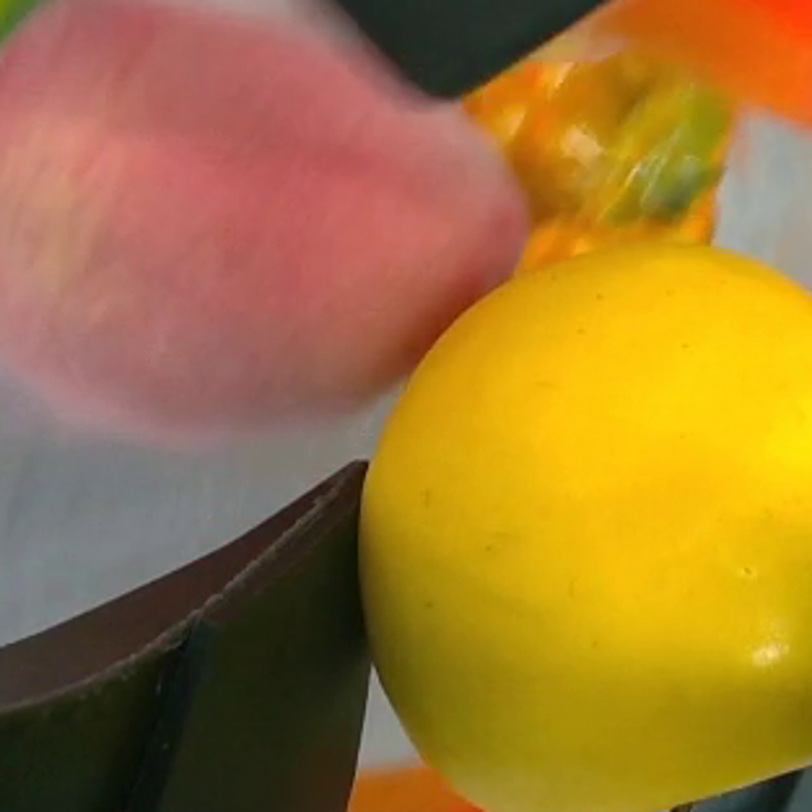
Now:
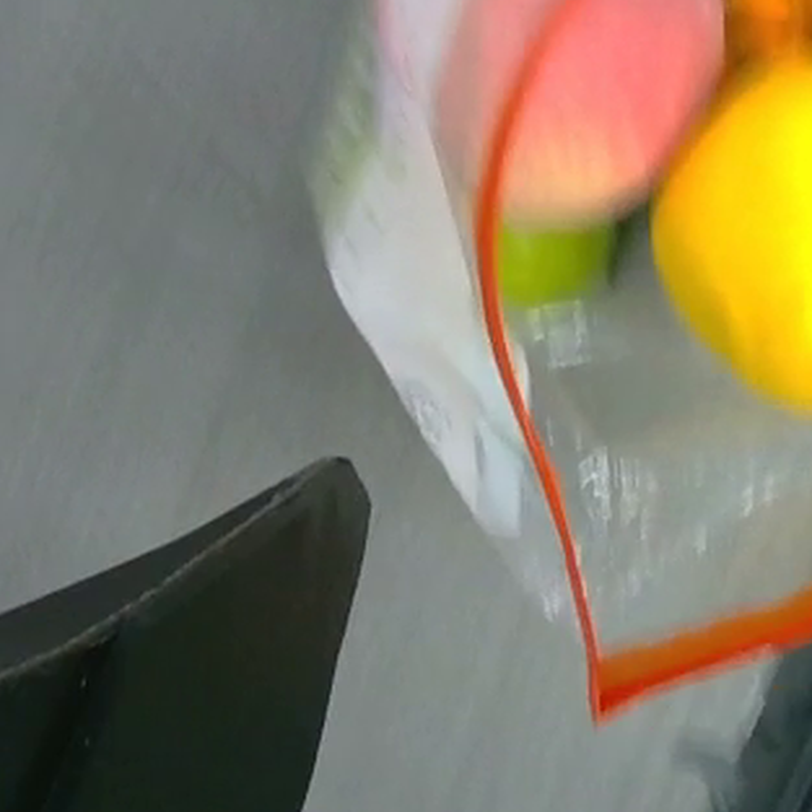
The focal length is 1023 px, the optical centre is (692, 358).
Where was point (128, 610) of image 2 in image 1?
on the gripper
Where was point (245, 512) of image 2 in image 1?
on the gripper
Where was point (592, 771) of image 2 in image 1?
out of view
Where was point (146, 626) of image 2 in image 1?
on the gripper
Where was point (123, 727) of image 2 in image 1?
on the gripper
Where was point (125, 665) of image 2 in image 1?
on the gripper
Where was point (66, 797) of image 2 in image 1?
on the gripper
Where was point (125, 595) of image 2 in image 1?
on the gripper
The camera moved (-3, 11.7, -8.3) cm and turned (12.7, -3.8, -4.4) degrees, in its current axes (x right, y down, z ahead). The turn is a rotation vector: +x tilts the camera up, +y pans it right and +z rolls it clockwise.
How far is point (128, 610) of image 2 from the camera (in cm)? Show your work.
Same point in image 1: it moves with the camera, so can't triangulate
Estimated depth ≈ 8.9 cm
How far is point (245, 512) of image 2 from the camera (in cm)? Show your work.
Same point in image 1: it moves with the camera, so can't triangulate
Estimated depth ≈ 12.2 cm
